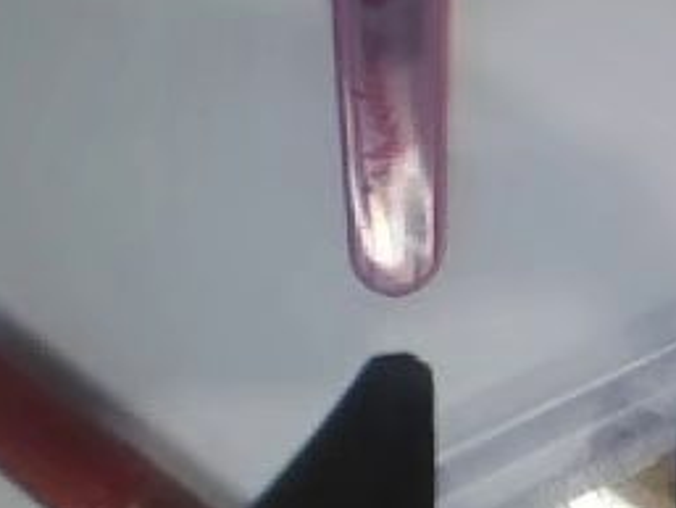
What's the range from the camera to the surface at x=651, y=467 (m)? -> Approx. 0.203m
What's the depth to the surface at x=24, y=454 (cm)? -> Approx. 20.7cm
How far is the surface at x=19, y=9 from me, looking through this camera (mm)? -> Approx. 194mm
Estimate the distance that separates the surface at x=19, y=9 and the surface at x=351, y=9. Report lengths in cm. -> Approx. 4.8cm
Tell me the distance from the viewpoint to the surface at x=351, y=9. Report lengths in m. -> Approx. 0.182m
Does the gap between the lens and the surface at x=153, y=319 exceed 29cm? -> Nope
